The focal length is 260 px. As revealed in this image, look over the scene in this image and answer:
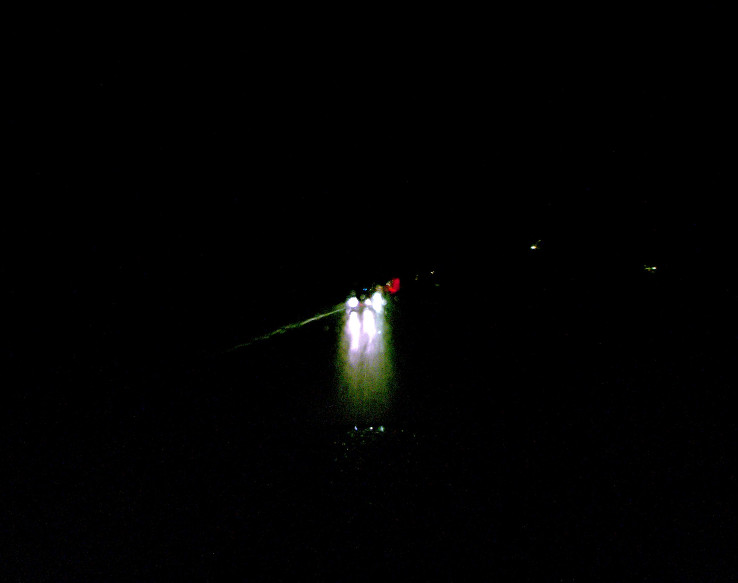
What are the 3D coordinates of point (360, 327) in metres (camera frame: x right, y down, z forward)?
(-0.52, 1.63, 12.69)

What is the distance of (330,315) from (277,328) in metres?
7.30

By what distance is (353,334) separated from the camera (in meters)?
10.8

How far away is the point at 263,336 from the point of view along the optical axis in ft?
35.3

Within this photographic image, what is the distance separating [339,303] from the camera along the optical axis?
34.9m

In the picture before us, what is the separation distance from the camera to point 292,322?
16.6 meters

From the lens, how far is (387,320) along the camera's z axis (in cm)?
1490

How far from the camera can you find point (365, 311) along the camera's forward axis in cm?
2281

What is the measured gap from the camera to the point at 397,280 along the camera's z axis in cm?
7986

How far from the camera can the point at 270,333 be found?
1158 centimetres

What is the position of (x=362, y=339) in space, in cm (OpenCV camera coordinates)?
(-29, 164, 942)

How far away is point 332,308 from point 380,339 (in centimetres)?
1808

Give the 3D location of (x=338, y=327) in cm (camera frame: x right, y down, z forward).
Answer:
(-161, 167, 1317)

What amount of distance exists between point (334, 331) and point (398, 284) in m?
69.0

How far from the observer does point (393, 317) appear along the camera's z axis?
16.4 meters
